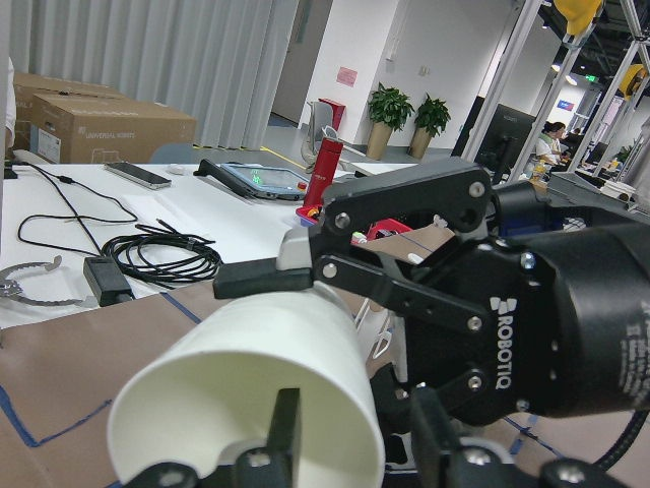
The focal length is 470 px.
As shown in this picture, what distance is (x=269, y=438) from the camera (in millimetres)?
124

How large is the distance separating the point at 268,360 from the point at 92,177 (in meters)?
1.16

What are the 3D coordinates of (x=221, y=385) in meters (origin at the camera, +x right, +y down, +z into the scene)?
(-0.040, 0.053, 0.178)

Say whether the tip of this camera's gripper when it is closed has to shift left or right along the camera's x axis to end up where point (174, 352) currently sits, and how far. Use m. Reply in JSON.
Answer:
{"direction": "left", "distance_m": 0.062}

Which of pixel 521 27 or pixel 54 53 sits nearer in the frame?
pixel 521 27

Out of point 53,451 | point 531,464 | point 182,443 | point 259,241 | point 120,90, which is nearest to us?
point 182,443

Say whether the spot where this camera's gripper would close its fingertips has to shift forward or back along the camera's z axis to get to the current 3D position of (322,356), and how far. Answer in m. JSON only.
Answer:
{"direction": "back", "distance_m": 0.018}

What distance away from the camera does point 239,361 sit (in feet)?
0.56

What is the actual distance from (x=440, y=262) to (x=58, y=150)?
2.95 metres

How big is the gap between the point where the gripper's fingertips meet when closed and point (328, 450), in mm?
20

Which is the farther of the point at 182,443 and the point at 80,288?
the point at 80,288

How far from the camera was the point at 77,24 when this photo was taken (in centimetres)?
315.2

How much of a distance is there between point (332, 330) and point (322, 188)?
1239mm

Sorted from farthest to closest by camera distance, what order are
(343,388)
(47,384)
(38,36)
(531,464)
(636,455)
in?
(38,36)
(636,455)
(531,464)
(47,384)
(343,388)

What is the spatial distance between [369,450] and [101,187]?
1130mm

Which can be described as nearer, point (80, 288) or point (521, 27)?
point (80, 288)

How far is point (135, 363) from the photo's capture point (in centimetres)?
53.2

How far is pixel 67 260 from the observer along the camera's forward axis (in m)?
0.81

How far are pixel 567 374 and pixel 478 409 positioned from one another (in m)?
0.04

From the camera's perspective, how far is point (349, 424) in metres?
0.16

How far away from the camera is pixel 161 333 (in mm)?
592

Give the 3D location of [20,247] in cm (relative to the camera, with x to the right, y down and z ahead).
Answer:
(-52.1, 0.3, 79.8)

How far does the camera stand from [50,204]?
971 millimetres

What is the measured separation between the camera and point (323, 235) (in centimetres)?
17.5

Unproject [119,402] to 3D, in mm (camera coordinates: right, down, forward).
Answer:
(-70, 52, 158)

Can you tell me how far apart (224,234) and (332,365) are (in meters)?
0.98

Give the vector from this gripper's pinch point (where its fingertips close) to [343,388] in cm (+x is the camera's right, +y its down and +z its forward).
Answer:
(-0.8, -1.6, -2.5)
